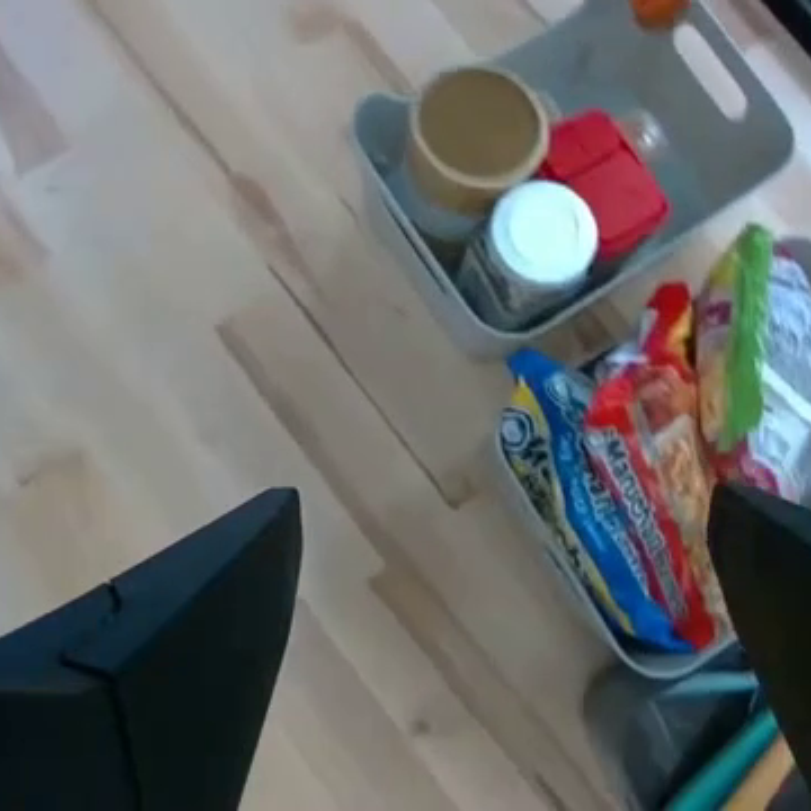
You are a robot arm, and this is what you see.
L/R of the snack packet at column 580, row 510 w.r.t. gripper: right
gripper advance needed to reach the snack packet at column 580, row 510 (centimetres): 15.7
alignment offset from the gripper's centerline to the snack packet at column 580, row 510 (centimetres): right: 3.9, down: 8.5
